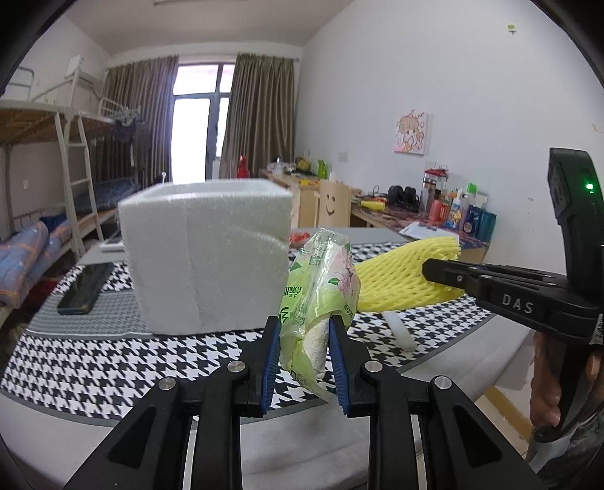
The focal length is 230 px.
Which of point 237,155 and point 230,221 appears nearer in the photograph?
point 230,221

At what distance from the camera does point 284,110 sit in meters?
3.154

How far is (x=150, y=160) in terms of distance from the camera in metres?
2.732

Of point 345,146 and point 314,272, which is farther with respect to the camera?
point 345,146

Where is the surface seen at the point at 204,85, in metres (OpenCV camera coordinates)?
(-1.602, -2.860, 2.680)

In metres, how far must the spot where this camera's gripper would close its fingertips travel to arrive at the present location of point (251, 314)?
0.149

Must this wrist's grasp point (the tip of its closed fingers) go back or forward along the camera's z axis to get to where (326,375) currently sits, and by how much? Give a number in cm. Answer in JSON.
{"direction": "forward", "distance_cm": 9.3}

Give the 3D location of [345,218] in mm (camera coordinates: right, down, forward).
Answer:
(197, -210, 1084)

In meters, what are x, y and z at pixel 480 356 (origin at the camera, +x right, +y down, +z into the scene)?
(0.251, 0.133, 0.240)

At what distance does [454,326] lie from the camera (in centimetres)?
30.7

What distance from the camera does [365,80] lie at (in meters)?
1.589

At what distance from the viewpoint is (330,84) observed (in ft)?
7.104

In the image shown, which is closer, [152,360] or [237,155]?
[152,360]

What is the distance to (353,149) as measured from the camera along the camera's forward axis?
1.978 meters

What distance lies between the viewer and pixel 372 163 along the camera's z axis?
1.737m

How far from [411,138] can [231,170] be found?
9.205 ft

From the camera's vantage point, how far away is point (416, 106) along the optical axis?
1164 millimetres

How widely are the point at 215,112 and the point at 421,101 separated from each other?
3.159 metres

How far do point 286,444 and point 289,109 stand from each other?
13.199 ft

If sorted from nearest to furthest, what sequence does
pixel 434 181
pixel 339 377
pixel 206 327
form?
1. pixel 339 377
2. pixel 206 327
3. pixel 434 181

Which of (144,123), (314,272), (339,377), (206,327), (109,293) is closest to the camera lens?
(339,377)

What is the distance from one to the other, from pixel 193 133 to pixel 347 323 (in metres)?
3.973

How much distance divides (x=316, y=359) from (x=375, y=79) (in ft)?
7.231

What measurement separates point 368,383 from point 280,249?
18.2cm

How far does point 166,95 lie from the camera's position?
7.893 feet

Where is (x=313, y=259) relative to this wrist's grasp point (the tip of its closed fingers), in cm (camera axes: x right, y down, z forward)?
(0.6, -3.7, 0.3)

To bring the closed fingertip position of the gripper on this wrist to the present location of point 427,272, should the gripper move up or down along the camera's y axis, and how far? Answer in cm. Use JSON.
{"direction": "up", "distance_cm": 2.7}
